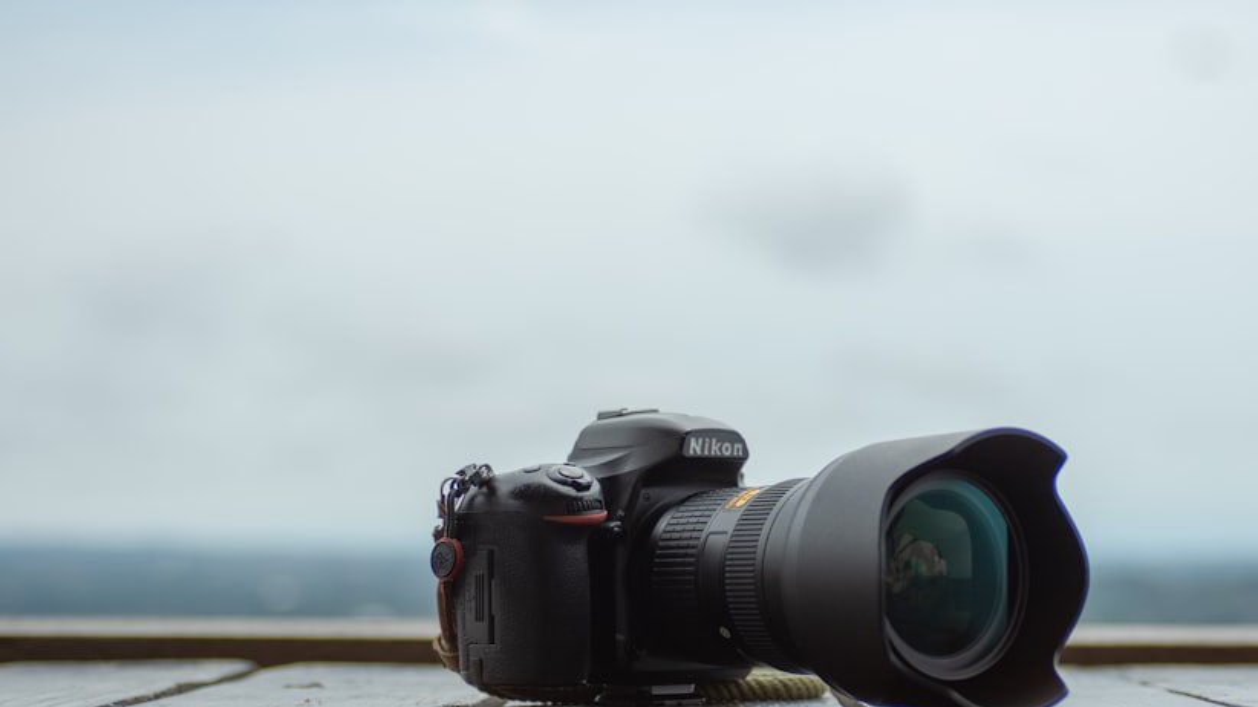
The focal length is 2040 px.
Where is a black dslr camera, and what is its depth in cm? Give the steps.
Position in the image: (761, 571)
Endpoints: (435, 566), (1087, 571)
Span in pixels = √((1087 − 435)² + (571 − 566)²) = 652 px
Actual span ≈ 24.3 cm
Depth = focal length × actual span / span in pixels = 2040 × 24.3 / 652 = 76.0 cm
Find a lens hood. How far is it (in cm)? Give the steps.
Position in the image: (865, 585)
Endpoints: (761, 576), (1085, 570)
Span in pixels = √((1085 − 761)² + (576 − 570)²) = 324 px
Actual span ≈ 11.5 cm
Depth = focal length × actual span / span in pixels = 2040 × 11.5 / 324 = 72.4 cm
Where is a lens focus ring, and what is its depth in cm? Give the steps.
Position in the image: (753, 577)
Endpoints: (750, 657), (761, 491)
Span in pixels = √((761 − 750)² + (657 − 491)²) = 166 px
Actual span ≈ 6.2 cm
Depth = focal length × actual span / span in pixels = 2040 × 6.2 / 166 = 76.2 cm
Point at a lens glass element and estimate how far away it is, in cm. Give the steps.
Position in the image: (949, 573)
Endpoints: (945, 472), (955, 678)
Span in pixels = √((955 − 945)² + (678 − 472)²) = 206 px
Actual span ≈ 7.5 cm
Depth = focal length × actual span / span in pixels = 2040 × 7.5 / 206 = 74.3 cm
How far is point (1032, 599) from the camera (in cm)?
75.1
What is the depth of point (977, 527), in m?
0.743
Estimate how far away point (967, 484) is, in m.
0.738
